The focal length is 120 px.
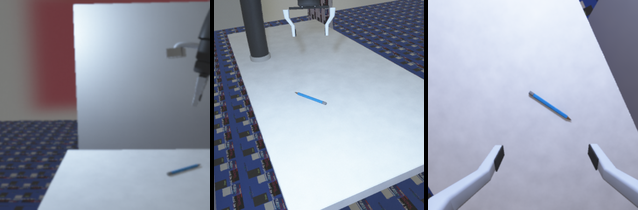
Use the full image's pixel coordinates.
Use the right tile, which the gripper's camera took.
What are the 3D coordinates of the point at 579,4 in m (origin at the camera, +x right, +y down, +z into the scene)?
(0.111, -0.238, 0.277)

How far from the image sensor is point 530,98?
30.6 centimetres

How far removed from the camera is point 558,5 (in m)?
0.28

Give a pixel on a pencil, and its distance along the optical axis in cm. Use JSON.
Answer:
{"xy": [549, 105], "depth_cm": 29.4}

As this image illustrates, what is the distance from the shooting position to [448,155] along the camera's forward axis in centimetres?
33.8

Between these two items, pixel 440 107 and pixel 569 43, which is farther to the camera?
pixel 440 107

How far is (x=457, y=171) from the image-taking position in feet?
1.11

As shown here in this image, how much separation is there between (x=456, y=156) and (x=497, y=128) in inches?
5.13

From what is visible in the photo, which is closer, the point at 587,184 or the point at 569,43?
the point at 569,43

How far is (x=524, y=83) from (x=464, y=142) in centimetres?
21.7

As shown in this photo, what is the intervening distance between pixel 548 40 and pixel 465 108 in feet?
0.88

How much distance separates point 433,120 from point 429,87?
83mm

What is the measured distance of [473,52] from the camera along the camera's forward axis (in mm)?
309

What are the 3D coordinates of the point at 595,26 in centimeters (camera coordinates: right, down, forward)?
(41.7, -52.1, 76.6)

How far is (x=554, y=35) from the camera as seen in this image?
0.945ft

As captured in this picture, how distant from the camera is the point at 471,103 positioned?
1.052 ft

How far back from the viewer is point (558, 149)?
0.31 meters
